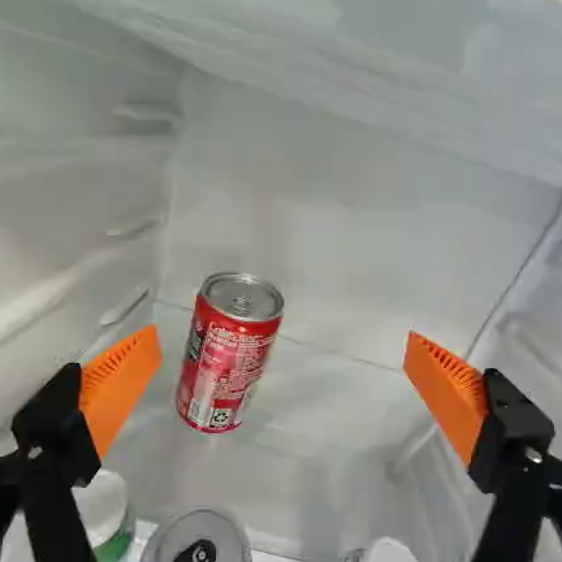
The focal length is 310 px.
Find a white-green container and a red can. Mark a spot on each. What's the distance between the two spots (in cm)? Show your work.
White-green container: pixel (106, 511), depth ≈ 19.2 cm
Red can: pixel (229, 354), depth ≈ 19.0 cm
Offset across the image ≈ 12.7 cm
Depth offset = 19.2 − 19.0 = 0.2 cm
Distance = √(offset across the image² + depth offset²) = √(12.7² + 0.2²) = 12.7 cm
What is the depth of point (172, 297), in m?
0.360
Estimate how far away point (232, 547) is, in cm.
18.1
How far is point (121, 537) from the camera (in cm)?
19.8
